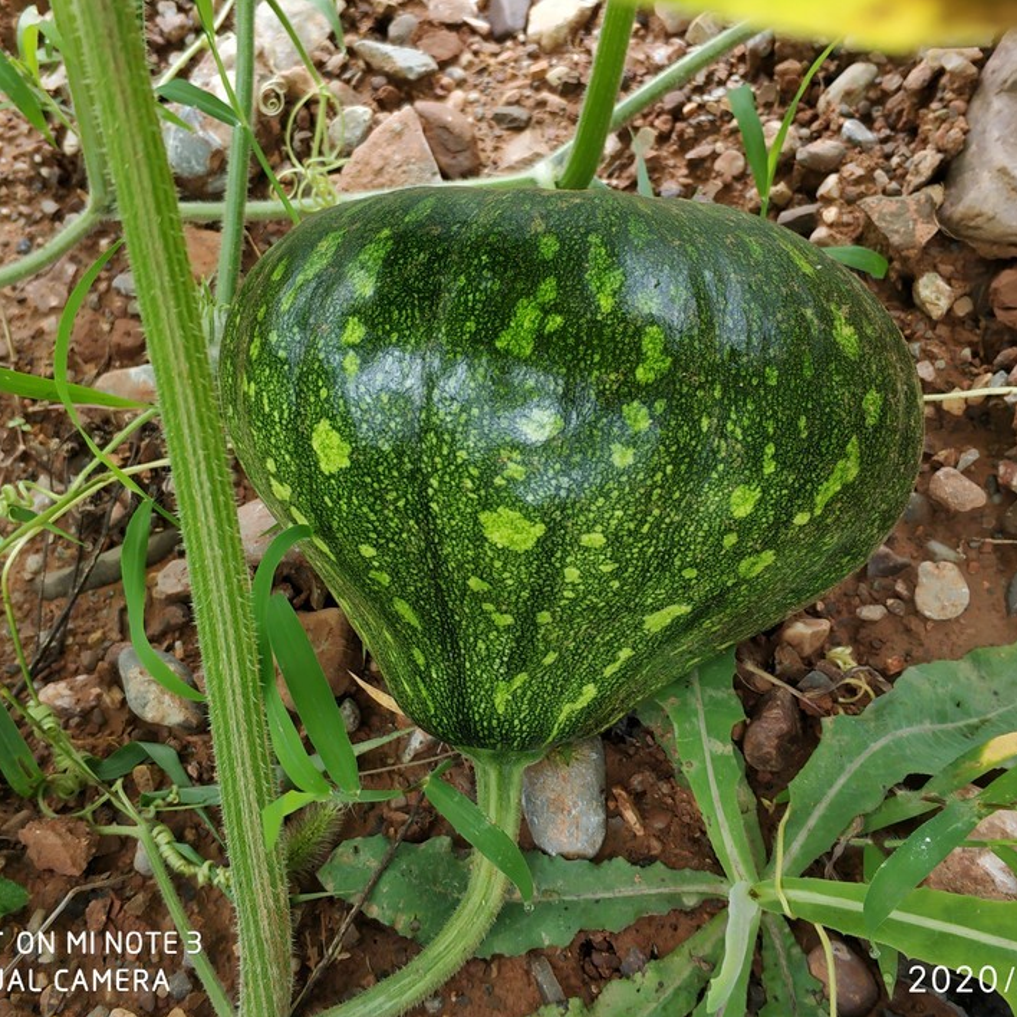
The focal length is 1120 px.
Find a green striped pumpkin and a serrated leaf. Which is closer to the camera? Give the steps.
Green striped pumpkin: at (563, 437), depth: about 24.7 cm
Serrated leaf: at (517, 924), depth: about 29.7 cm
Depths: 24.7 < 29.7
Closer: green striped pumpkin
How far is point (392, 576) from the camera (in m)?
0.271
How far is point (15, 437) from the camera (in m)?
0.380
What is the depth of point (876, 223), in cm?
37.4
